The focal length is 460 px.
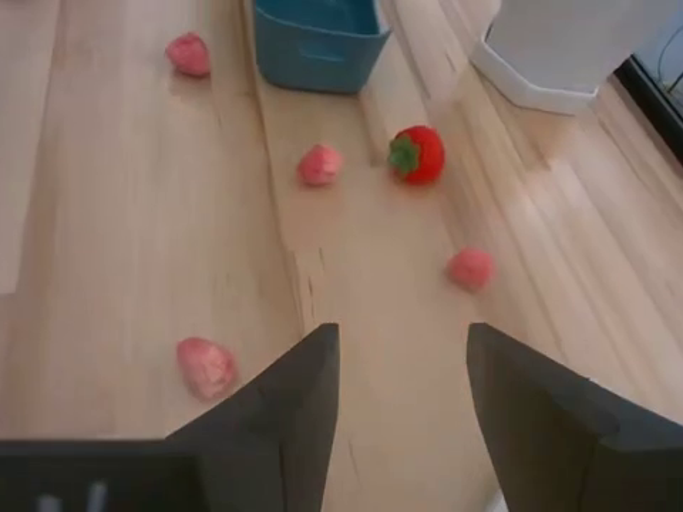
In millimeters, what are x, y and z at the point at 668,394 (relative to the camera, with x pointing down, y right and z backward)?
(88, 208, -281)

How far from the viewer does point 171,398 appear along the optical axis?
0.226 m

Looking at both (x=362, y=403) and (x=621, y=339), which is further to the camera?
(x=621, y=339)

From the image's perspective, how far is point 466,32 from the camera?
46.6 centimetres

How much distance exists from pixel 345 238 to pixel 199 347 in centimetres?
11.6

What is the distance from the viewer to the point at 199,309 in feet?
0.831

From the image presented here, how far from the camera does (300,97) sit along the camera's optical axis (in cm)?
36.2

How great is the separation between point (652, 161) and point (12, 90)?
1.684ft

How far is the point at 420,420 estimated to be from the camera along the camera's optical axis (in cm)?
24.3

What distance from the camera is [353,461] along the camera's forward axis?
22.6cm

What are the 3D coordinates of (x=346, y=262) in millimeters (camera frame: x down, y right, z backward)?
(4, 3, -288)

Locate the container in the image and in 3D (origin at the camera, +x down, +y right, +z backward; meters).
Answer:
(318,34), at (-0.149, -0.015, -0.313)

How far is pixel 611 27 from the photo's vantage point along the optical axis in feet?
1.115

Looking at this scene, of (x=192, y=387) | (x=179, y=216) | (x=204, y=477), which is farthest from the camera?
(x=179, y=216)

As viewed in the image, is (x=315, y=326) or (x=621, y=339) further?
(x=621, y=339)

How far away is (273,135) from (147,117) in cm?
8.5

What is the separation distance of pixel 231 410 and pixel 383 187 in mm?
275

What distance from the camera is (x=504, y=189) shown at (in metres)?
0.352
